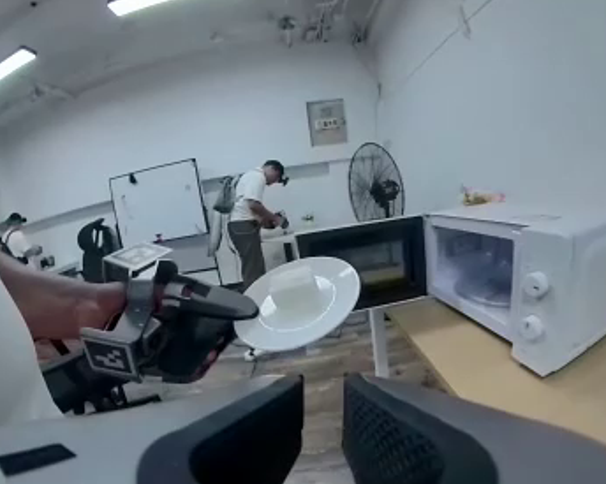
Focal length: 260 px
which of the plate at (307,298) and the point at (212,20) does the camera see from farther away My answer is the point at (212,20).
For this image, determine the depth of the point at (457,321). Give it in metres. Around 0.55 meters.
What's the camera's distance to the point at (259,88)? Give it in metres. Around 2.90 meters.
Measured from the camera, is the point at (474,34) farther than the point at (406,14)? (Y/N) N
How far away does the point at (185,238) sit from the point where this was shot? Give it in metres. Somewhere near 3.07 meters.
What's the camera's distance to the point at (117,206)? Give it in metres. 2.95 meters.
How far would I have to move to get from the plate at (307,298) to the point at (259,88) in a straight line? Give it in metres. ~3.25 meters
